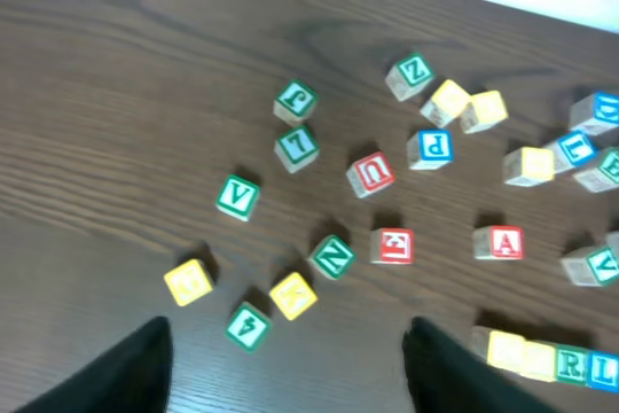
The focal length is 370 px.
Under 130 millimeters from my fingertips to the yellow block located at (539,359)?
no
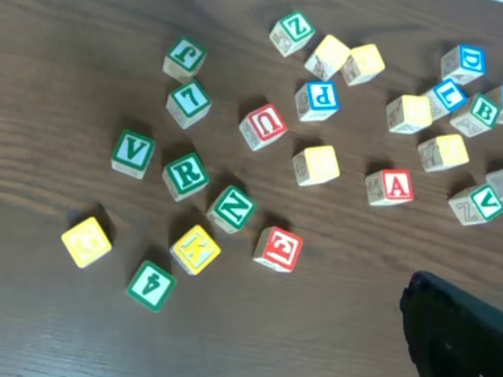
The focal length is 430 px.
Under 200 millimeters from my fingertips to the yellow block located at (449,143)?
no
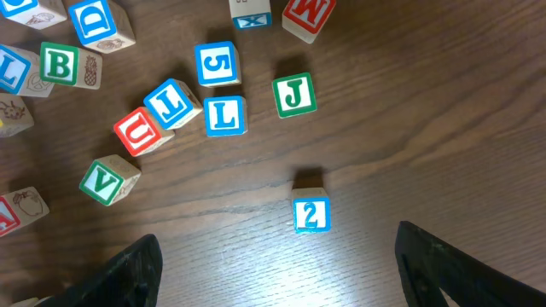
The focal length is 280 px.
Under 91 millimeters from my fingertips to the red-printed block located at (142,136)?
no
